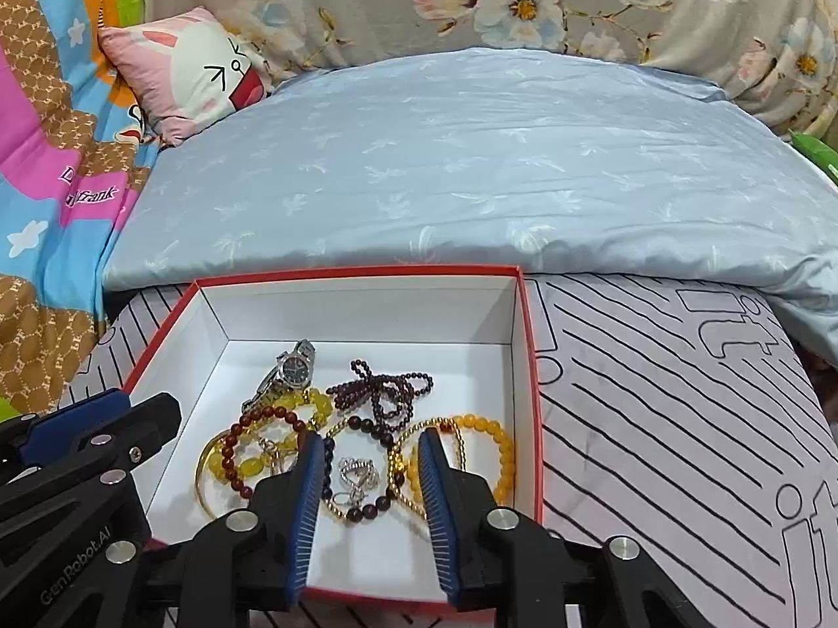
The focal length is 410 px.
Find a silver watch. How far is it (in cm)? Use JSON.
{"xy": [293, 374], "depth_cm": 26.7}
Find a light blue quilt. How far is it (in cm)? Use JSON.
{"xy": [537, 160], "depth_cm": 38.7}
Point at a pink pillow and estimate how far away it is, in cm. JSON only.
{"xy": [190, 75], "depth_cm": 66.8}
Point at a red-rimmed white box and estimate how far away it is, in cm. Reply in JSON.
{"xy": [460, 324], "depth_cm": 26.2}
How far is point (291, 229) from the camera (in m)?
0.355
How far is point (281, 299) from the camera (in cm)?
27.7
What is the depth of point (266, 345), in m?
0.308
